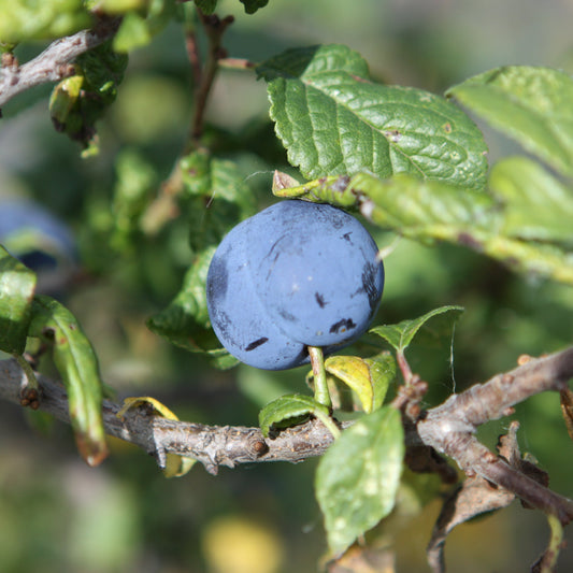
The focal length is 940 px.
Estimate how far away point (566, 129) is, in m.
0.097
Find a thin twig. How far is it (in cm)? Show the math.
Pixel: (208, 69)
Edge pixels: (194, 144), (216, 16)
Apparent size = sqrt((216 - 194)^2 + (144 - 16)^2) = 130 px
True size: about 2.1 cm
Depth = focal length * true size / apparent size = 940 * 2.1 / 130 = 15.2 cm
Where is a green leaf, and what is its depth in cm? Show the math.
Pixel: (367, 122)
Edge pixels: (257, 70), (485, 165)
Apparent size = sqrt((485 - 257)^2 + (165 - 70)^2) = 247 px
True size: about 3.3 cm
Depth = focal length * true size / apparent size = 940 * 3.3 / 247 = 12.6 cm
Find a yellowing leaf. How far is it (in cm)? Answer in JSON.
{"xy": [163, 412], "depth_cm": 12.3}
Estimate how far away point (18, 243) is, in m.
0.184
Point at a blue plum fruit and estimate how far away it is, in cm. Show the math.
Pixel: (292, 284)
Edge pixels: (215, 329), (372, 239)
Apparent size = sqrt((372 - 215)^2 + (329 - 239)^2) = 181 px
True size: about 2.2 cm
Depth = focal length * true size / apparent size = 940 * 2.2 / 181 = 11.4 cm
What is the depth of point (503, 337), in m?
0.200
